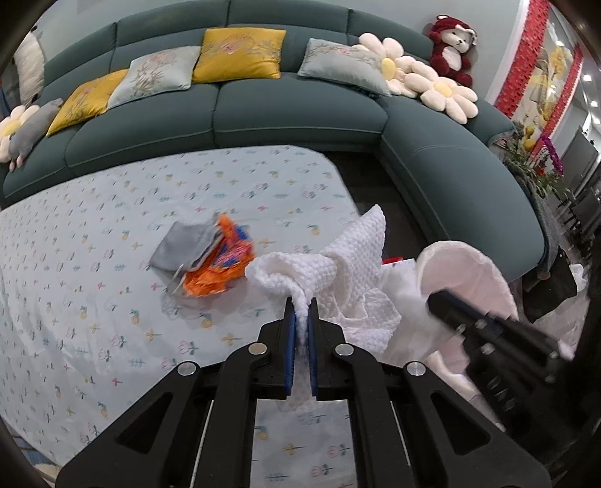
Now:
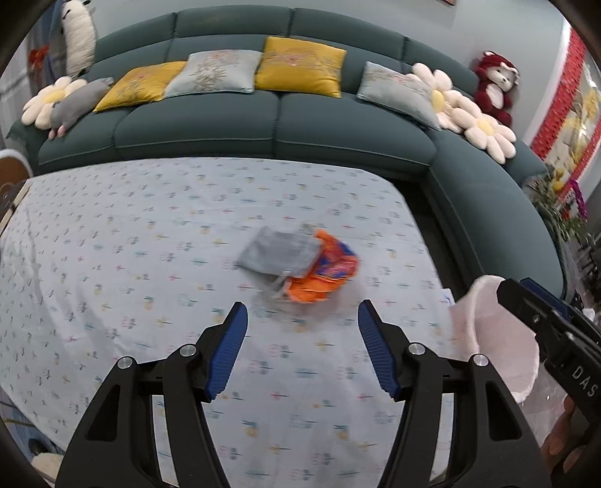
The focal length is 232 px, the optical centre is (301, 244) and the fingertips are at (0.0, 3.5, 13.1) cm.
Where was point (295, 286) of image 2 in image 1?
[191, 279]
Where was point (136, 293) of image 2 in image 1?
[74, 305]
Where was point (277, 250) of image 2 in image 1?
[180, 244]
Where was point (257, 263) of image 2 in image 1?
[163, 260]
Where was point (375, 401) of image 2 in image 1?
[294, 399]
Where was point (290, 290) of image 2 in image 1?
[186, 285]
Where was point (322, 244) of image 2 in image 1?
[221, 232]
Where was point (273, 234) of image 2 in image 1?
[180, 228]
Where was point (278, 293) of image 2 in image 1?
[177, 289]
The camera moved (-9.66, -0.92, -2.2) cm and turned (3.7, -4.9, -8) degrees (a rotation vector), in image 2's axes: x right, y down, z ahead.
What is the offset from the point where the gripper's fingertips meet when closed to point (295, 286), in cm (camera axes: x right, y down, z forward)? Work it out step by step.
In image 1: (191, 279)
Lens distortion: too large to triangulate
Depth by eye ≈ 25.2 cm
Right of the camera = (x - centre x) × depth / focal length = (295 - 301) × 25.2 / 232 = -0.7 cm
Down from the camera = (y - centre y) × depth / focal length = (286 - 244) × 25.2 / 232 = 4.6 cm
From the fingertips = (right, down, depth) - fingertips = (-0.7, 4.6, 25.2) - (0.0, 3.5, 13.1) = (-0.7, 1.1, 12.1) cm
Would closing now pinch that exact spot? no
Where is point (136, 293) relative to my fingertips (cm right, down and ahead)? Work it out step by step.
In image 1: (74, 305)
Lens distortion: too large to triangulate
Depth by eye ≈ 24.3 cm
Right of the camera ≈ -21.7 cm
Down from the camera ≈ 6.5 cm
From the fingertips = (right, down, depth) - fingertips = (-21.7, 6.5, 24.3) - (0.0, 3.5, 13.1) = (-21.7, 3.0, 11.2) cm
Would closing now pinch that exact spot? no
